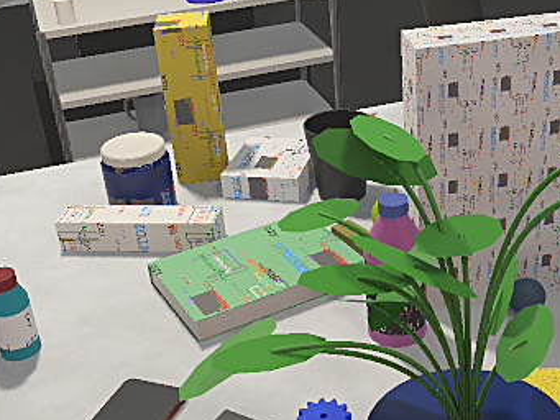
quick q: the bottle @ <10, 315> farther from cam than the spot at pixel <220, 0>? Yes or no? no
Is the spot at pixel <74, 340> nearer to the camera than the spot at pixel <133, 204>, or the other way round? the spot at pixel <74, 340>
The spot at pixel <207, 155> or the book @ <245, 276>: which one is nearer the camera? the book @ <245, 276>
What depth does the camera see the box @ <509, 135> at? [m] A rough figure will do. 0.90 m
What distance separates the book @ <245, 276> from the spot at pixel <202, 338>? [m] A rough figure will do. 0.09 m
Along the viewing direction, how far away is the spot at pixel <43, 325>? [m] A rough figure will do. 1.03 m
